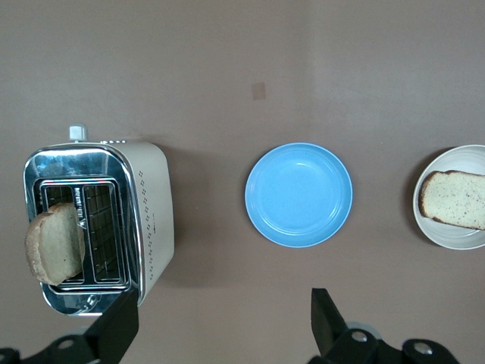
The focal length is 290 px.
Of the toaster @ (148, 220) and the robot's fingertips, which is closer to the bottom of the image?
the robot's fingertips
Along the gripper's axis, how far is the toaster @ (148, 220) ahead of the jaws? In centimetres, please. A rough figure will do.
26
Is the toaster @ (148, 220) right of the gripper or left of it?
left
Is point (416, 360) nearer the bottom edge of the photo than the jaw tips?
yes
